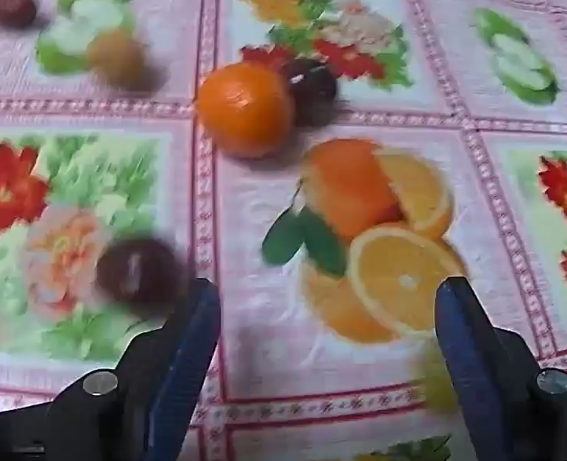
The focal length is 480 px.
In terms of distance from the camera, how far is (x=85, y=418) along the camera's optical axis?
73 mm

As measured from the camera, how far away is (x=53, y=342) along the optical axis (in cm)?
14.1

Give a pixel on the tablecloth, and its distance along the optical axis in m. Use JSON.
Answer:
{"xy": [508, 135], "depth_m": 0.209}

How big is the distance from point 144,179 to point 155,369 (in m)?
0.10

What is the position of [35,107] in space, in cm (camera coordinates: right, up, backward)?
(-11.0, 5.0, -18.8)

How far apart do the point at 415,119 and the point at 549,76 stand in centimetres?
10.3

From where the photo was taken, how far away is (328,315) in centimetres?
15.8

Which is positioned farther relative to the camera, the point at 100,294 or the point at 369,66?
the point at 369,66

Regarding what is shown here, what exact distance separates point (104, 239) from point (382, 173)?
0.11 meters

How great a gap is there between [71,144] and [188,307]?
0.358 feet

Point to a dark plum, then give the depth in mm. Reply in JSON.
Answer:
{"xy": [313, 89], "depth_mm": 201}

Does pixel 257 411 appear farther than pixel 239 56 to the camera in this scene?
No

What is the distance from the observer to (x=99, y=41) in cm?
20.5

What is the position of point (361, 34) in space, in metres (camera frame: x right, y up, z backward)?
(0.040, 0.101, -0.234)

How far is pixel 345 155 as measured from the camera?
192 mm

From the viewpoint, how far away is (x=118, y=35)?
208 millimetres

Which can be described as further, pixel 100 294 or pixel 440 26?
pixel 440 26

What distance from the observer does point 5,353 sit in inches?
5.36

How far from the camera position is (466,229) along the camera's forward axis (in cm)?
18.1
